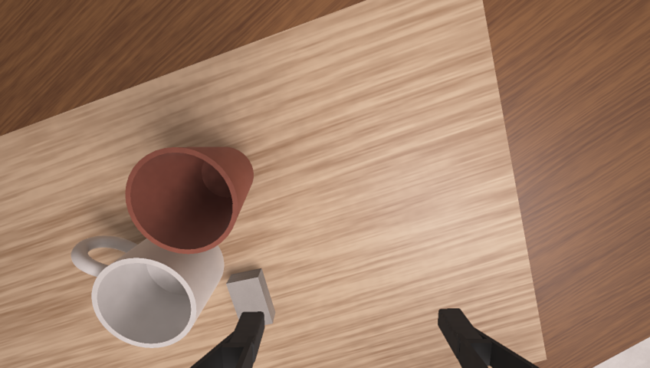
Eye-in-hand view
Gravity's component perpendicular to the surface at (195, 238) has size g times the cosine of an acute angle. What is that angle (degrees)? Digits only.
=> 83
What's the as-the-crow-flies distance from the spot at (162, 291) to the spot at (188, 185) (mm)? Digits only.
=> 117
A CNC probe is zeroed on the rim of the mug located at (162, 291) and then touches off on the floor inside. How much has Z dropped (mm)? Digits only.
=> 59
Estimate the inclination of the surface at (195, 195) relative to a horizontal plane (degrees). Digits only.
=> 83
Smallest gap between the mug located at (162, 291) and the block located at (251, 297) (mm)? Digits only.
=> 8
